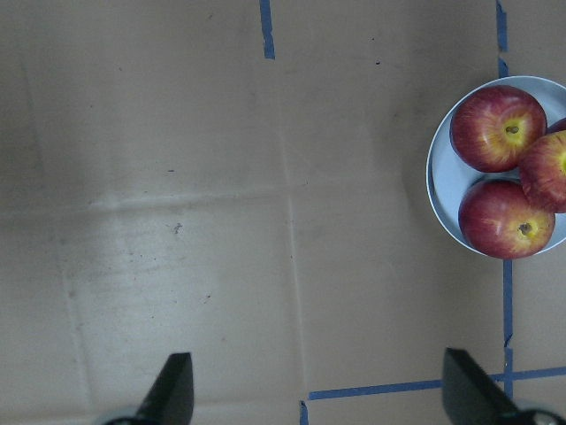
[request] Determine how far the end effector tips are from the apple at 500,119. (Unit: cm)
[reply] around 29.7 cm
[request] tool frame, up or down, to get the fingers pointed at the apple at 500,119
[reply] up
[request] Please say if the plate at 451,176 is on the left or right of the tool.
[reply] right
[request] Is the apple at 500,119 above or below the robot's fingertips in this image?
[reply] above
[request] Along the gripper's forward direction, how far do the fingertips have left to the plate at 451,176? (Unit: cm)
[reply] around 27.4 cm
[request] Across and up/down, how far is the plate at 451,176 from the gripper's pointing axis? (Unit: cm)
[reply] 15.8 cm to the right; 6.8 cm up
